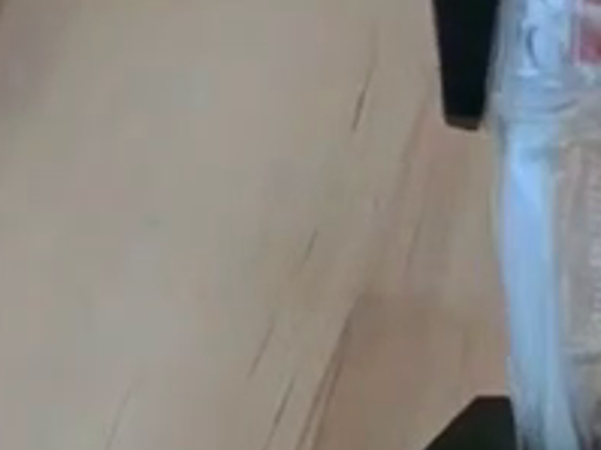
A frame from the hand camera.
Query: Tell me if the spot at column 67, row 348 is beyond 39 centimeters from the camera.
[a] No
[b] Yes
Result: [a]
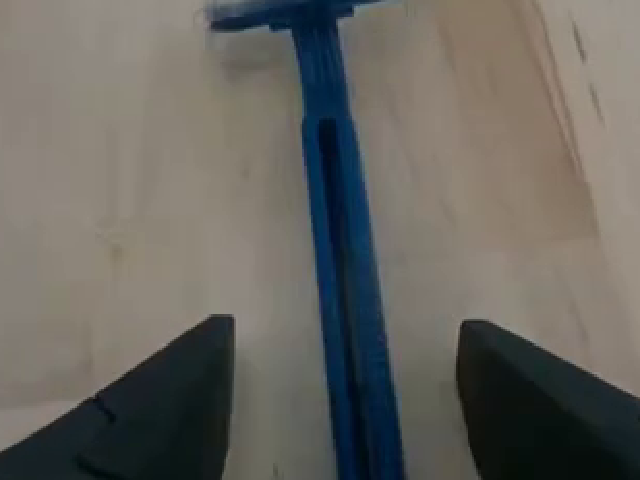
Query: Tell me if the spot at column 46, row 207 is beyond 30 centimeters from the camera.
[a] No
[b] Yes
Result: [a]
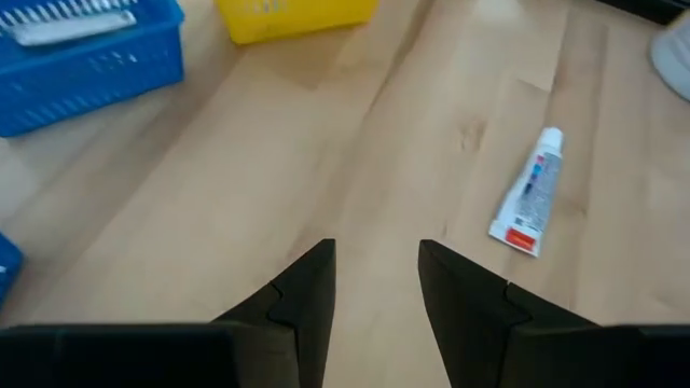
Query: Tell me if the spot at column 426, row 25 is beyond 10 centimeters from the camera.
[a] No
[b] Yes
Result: [b]
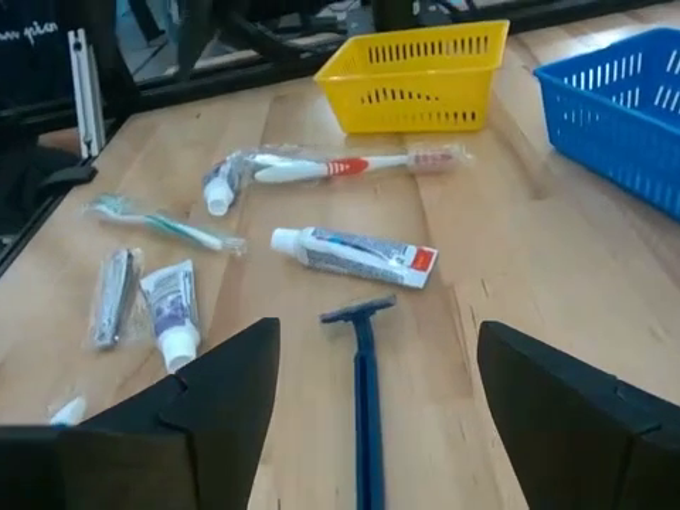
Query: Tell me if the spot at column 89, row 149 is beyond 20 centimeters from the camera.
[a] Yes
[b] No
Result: [a]
